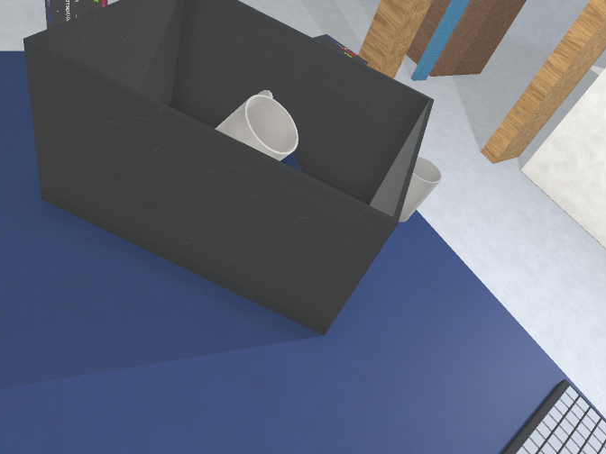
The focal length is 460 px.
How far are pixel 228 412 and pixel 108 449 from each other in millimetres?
116

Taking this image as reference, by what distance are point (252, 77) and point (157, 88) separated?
152mm

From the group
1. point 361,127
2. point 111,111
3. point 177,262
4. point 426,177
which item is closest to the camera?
point 111,111

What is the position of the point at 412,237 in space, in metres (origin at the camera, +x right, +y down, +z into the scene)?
(0.189, 0.018, 0.788)

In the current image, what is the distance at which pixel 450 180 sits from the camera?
2.146 m

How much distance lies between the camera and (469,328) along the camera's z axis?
2.252 feet

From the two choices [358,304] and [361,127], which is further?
[361,127]

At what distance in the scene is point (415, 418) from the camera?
56.1 cm

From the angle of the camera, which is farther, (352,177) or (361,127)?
(352,177)

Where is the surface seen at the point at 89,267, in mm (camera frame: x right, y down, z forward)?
(-252, 47, 571)

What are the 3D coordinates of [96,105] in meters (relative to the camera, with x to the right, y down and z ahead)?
(-0.207, -0.123, 0.485)

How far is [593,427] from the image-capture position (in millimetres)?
609

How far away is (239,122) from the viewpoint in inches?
22.51

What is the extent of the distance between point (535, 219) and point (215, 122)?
184.6 centimetres

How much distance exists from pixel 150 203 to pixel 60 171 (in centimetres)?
11.5

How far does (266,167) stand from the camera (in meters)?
0.461

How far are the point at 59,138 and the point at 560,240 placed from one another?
2155 millimetres

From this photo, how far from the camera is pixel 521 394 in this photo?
24.87 inches

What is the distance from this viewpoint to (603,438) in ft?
1.976

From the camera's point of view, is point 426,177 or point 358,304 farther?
point 426,177

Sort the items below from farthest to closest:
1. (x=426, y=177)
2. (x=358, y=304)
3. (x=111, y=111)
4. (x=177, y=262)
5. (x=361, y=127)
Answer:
(x=426, y=177) > (x=361, y=127) > (x=358, y=304) > (x=177, y=262) > (x=111, y=111)

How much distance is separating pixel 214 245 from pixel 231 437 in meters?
0.212

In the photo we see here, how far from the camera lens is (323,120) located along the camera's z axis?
0.742 m
